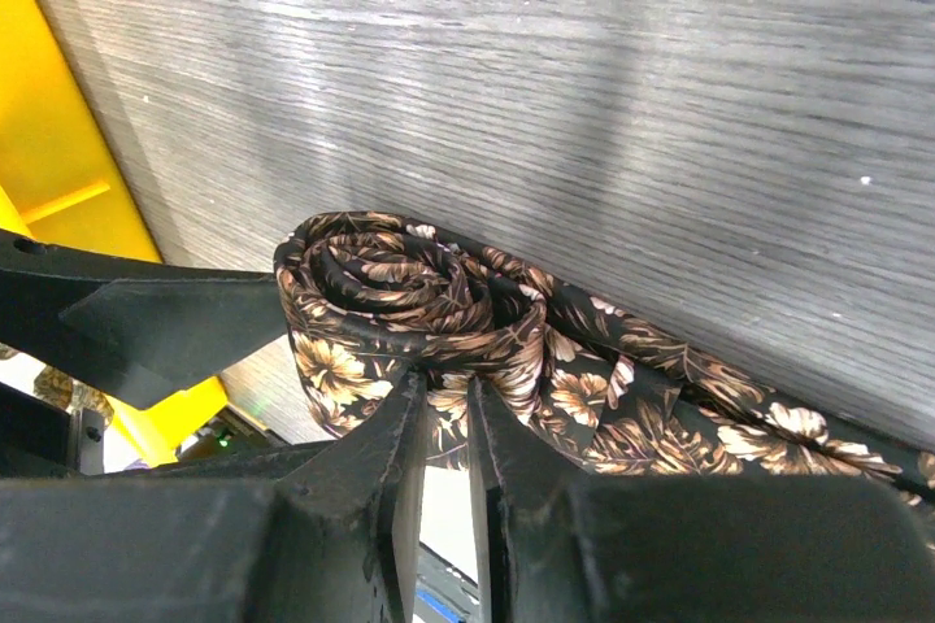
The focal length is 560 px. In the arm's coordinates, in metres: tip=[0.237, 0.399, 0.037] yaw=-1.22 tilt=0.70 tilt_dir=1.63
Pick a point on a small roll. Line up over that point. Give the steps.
Small roll: at (412, 293)
Where the gripper would land: (445, 386)
Offset right in the image ≈ -0.010 m
Offset up in the image ≈ 0.025 m
Image right, in the arm's axes = (cos(yaw), sin(yaw)) = (cos(-1.22), sin(-1.22)) = (0.344, -0.939)
Image up, in the arm's axes = (-sin(yaw), cos(yaw)) = (0.939, 0.344)
Move = offset right * image right + offset up * image up = -0.010 * (0.344, -0.939) + 0.025 * (0.939, 0.344) = (0.020, 0.018) m
Goal = tip + move = (0.237, 0.399) + (0.020, 0.018) = (0.257, 0.417) m
Length of the move = sqrt(0.020^2 + 0.018^2) = 0.027 m
Lined up before the move (within 0.02 m)? 0.027 >= 0.02, so no
